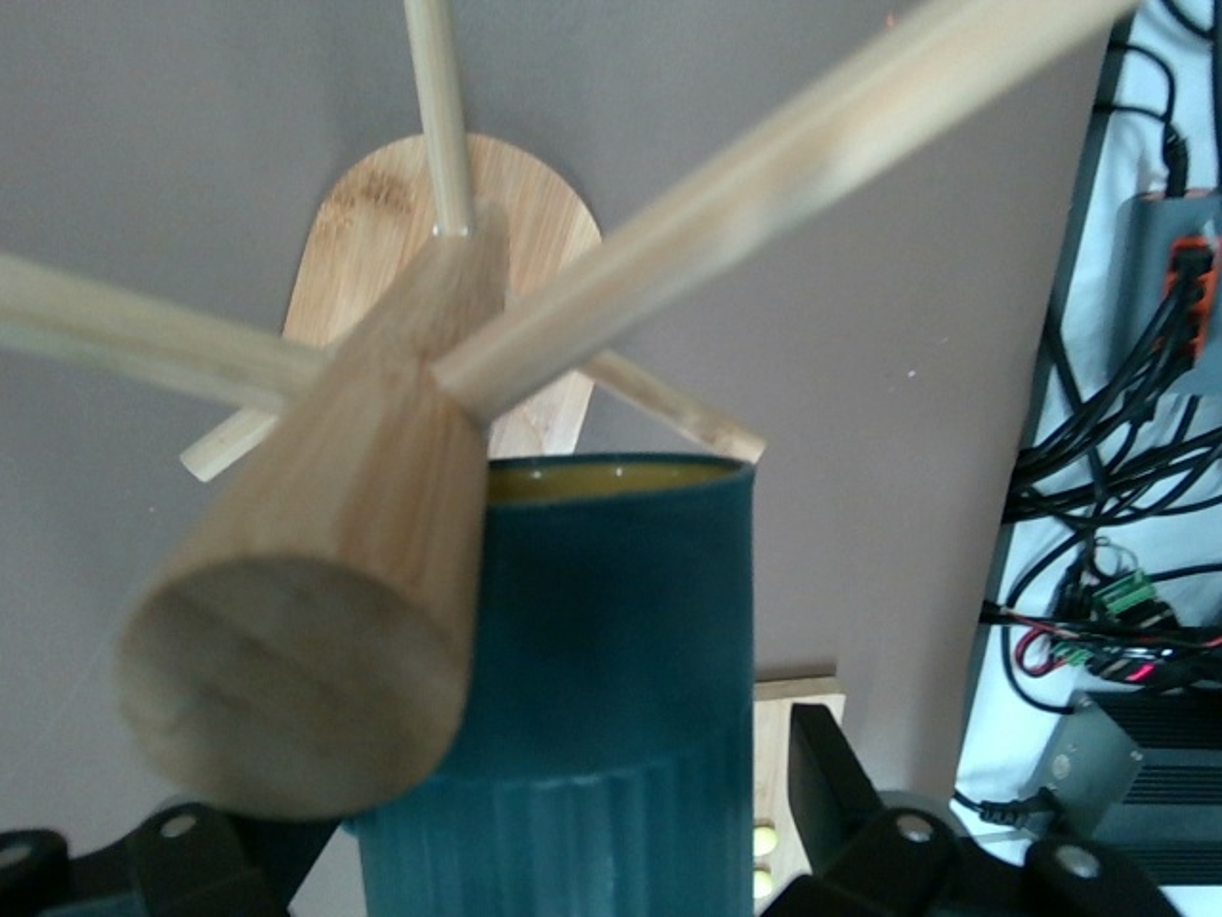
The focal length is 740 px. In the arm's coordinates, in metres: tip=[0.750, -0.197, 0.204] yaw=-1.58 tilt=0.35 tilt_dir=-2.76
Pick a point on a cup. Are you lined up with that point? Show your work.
Cup: pixel (611, 669)
Where the gripper would land: (535, 433)
Gap right in the image: about 0.004 m
Gap up in the image: about 0.061 m (measured in the arm's xy plane; from this camera angle, the point appears below the landing spot)
Image right, in the arm's axes = (cos(yaw), sin(yaw)) = (cos(-1.58), sin(-1.58)) = (-0.009, -1.000)
Image up, in the arm's axes = (-sin(yaw), cos(yaw)) = (1.000, -0.009)
Move = gap right * image right + gap up * image up = 0.004 * (-0.009, -1.000) + 0.061 * (1.000, -0.009) = (0.061, -0.005) m
Goal = tip + move = (0.750, -0.197) + (0.061, -0.005) = (0.811, -0.202) m
Distance to move = sqrt(0.061^2 + (-0.005)^2) = 0.061 m
Lined up (within 0.02 m)? 0.061 >= 0.02, so no
